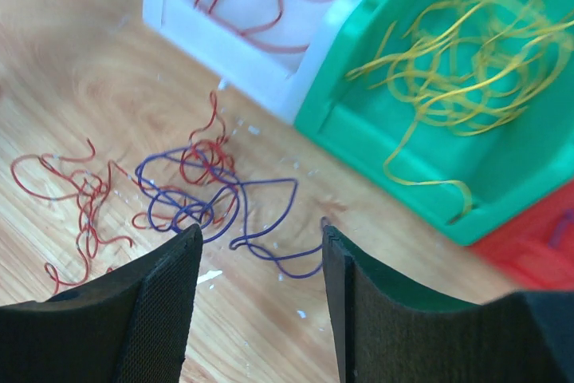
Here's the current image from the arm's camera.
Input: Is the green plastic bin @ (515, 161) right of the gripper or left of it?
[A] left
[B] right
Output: B
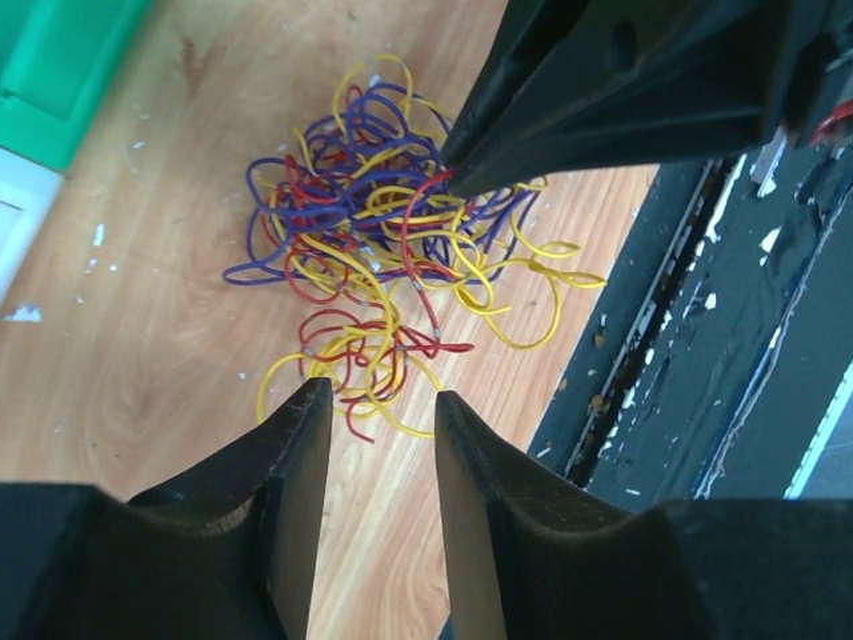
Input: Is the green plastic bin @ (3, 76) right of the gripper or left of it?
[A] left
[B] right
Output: A
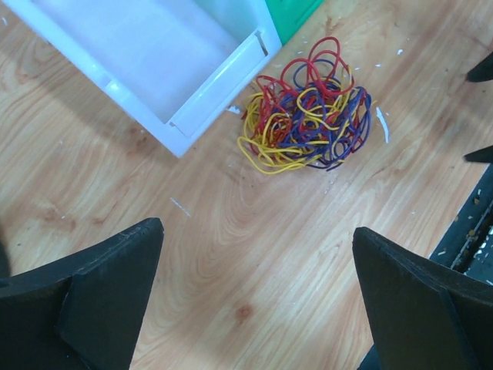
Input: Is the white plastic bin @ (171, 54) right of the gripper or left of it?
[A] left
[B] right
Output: A
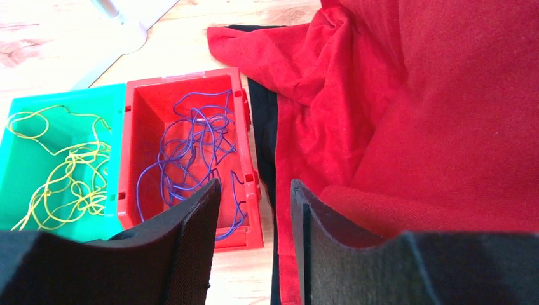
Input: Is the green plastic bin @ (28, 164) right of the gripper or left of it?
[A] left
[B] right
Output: A
